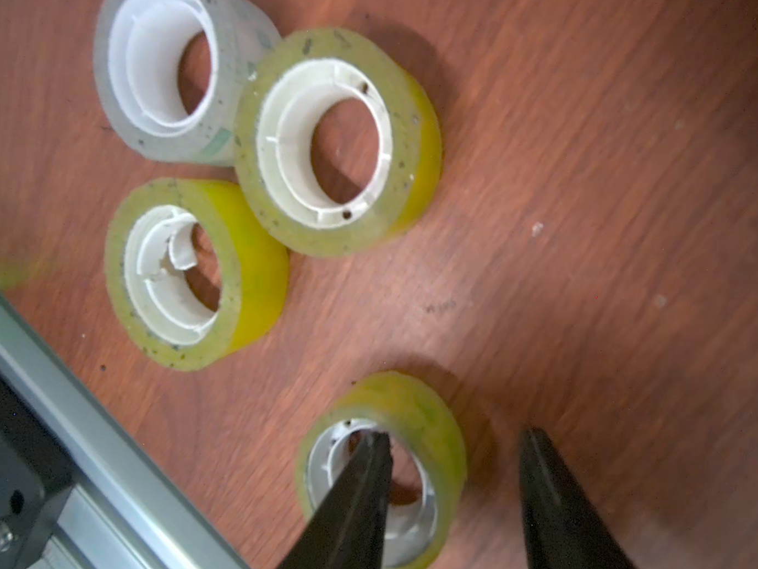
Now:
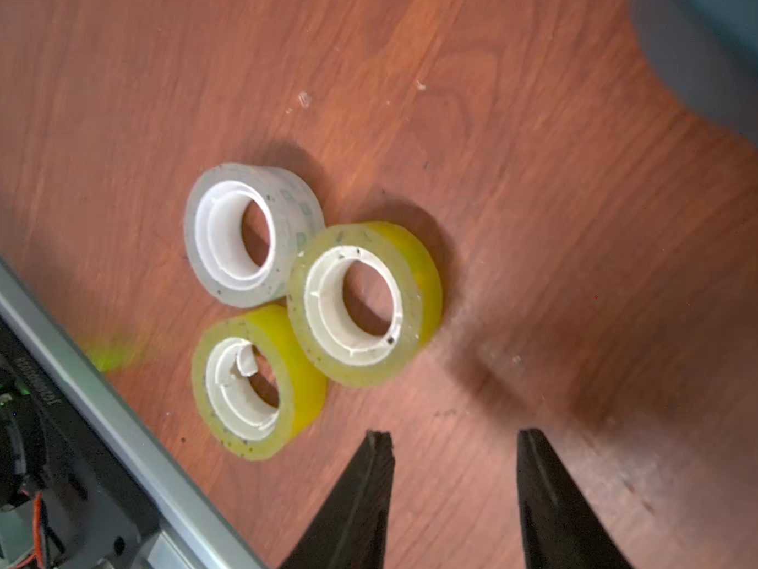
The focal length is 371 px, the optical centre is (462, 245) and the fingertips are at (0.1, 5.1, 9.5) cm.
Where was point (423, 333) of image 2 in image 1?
[416, 193]
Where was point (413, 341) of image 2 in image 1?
[403, 189]
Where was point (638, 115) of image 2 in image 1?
out of view
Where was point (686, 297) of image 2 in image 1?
out of view
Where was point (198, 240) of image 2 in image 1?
[113, 72]
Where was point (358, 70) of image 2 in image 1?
out of view
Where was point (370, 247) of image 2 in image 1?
[349, 57]
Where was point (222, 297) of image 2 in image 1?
[145, 149]
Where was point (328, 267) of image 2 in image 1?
[291, 99]
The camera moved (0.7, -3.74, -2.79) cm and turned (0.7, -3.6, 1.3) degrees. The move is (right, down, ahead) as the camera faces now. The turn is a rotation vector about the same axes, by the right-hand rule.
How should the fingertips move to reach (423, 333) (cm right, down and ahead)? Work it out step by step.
Same point in image 1: (416, 193)
Lens distortion: small
Corrected for the turn = (416, 193) rotated by (-0.7, 3.6, -1.3) degrees = (438, 199)
Disparity in y = 199 - 333 = -134 px
Pixels from centre = 199 - 245 = -46 px
Depth = (focal length * move down - pixels from centre * move ahead) / disparity = (371 * (-3.74) - (-46) * (-2.79)) / (-134) = (-1387.54 - 128.34) / (-134) = -1515.88 / (-134) = 11.3 cm
Right of the camera ~ -1.2 cm
Down from the camera ~ 2.5 cm
Offset = (right, down, depth) - fingertips = (-1.2, 2.5, 11.3) - (0.1, 5.1, 9.5) = (-1.3, -2.6, 1.8) cm
Is that point where the fingertips would close? no
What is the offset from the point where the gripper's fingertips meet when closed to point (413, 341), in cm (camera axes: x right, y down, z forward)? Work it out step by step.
Same point in image 1: (403, 189)
Lens distortion: small
Corrected for the turn = (403, 189) rotated by (-0.7, 3.6, -1.3) degrees = (426, 195)
Disparity in y = 195 - 341 = -146 px
Pixels from centre = 195 - 245 = -50 px
Depth = (focal length * move down - pixels from centre * move ahead) / disparity = (371 * (-3.74) - (-50) * (-2.79)) / (-146) = (-1387.54 - 139.5) / (-146) = -1527.04 / (-146) = 10.5 cm
Right of the camera ~ -1.4 cm
Down from the camera ~ 2.5 cm
Offset = (right, down, depth) - fingertips = (-1.4, 2.5, 10.5) - (0.1, 5.1, 9.5) = (-1.5, -2.6, 1.0) cm
Is that point where the fingertips would close? no
